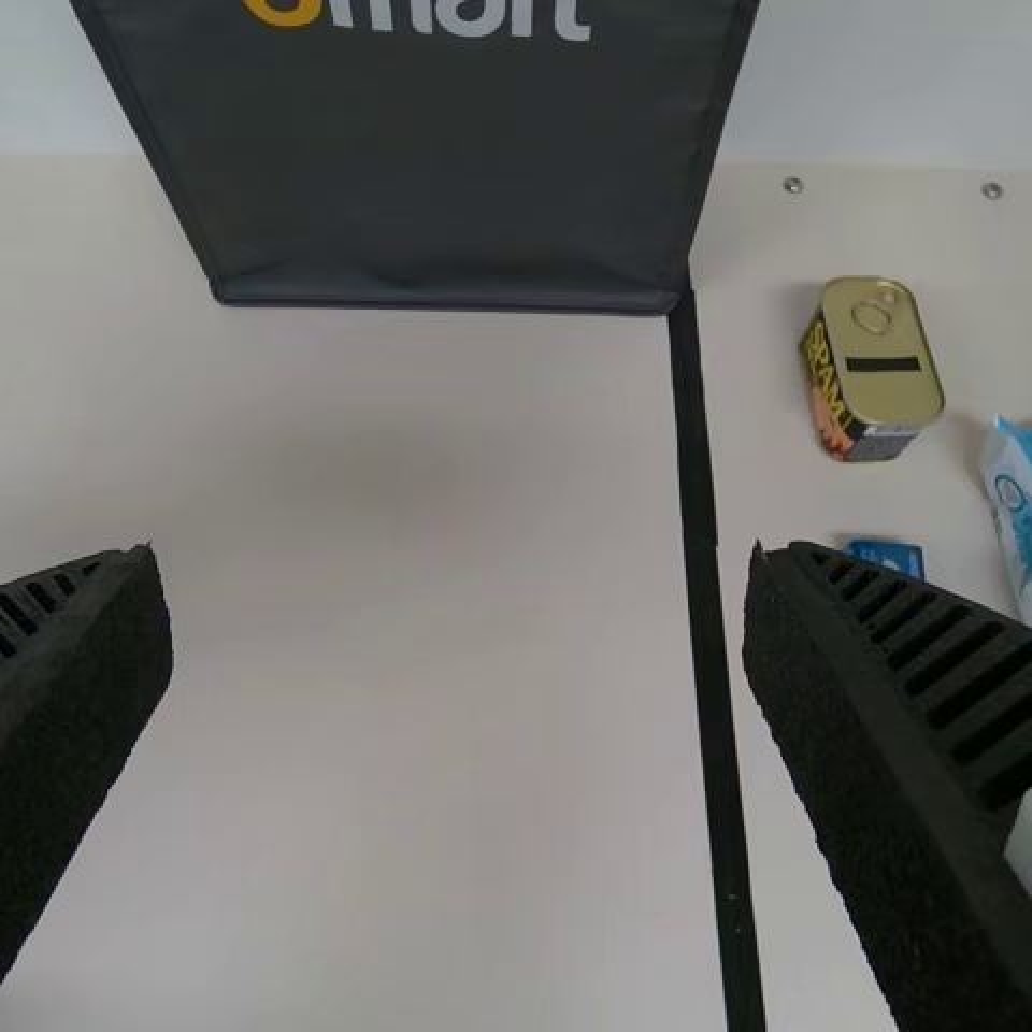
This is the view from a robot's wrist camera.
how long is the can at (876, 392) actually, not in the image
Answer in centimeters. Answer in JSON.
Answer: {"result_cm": 11.1}
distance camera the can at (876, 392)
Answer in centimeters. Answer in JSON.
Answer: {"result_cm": 46.3}
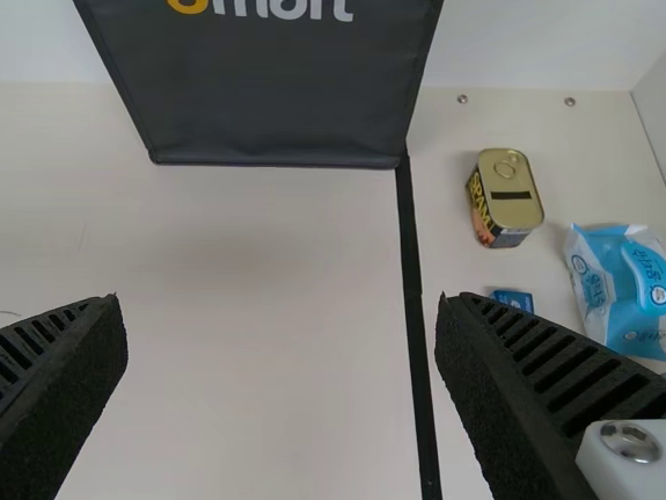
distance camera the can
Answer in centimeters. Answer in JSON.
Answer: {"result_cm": 47.4}
